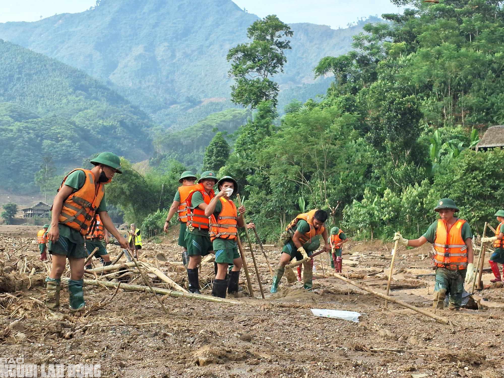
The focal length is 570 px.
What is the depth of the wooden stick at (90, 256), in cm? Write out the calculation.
Opposite edges: (95, 247), (87, 265)
Real size: about 25.8 cm
Size in pixels = sqrt((95 - 87)^2 + (265 - 247)^2) = 20 px
Depth = focal length * real size / size in pixels = 570 * 25.8 / 20 = 735.3 cm
